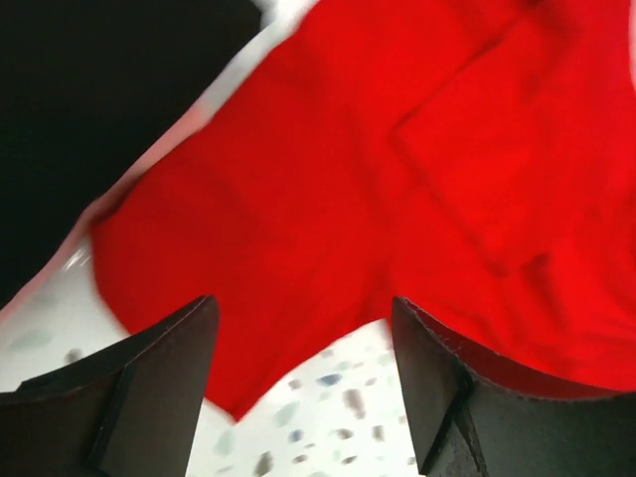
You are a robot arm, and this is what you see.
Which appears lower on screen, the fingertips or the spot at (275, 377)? the spot at (275, 377)
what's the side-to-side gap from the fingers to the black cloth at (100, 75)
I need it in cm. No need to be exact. 11 to the left
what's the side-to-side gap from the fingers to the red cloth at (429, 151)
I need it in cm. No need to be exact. 9 to the right
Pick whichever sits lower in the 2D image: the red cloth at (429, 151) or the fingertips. the fingertips
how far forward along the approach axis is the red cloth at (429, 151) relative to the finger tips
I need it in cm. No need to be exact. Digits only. 16
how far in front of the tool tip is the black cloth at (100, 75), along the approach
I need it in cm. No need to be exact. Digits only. 12
